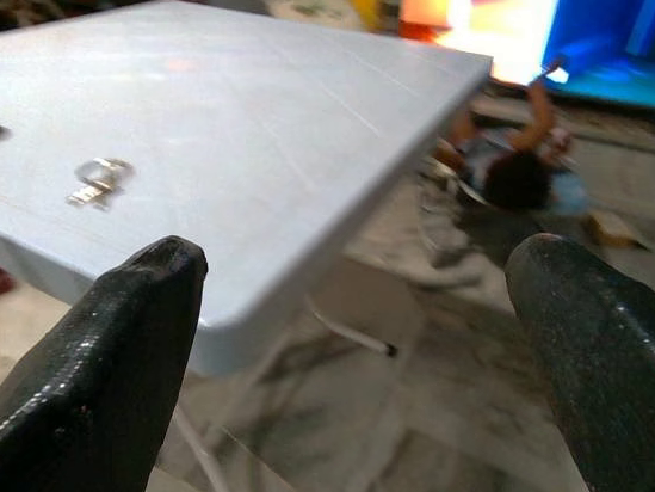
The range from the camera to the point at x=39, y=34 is 84.3 cm.
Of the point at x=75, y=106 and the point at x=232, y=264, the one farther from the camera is the point at x=75, y=106.
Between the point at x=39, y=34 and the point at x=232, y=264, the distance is 79.3 cm.
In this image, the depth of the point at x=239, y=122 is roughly 52.0 cm.
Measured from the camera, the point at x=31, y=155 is 43.9 cm away.
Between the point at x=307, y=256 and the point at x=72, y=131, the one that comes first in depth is the point at x=307, y=256.
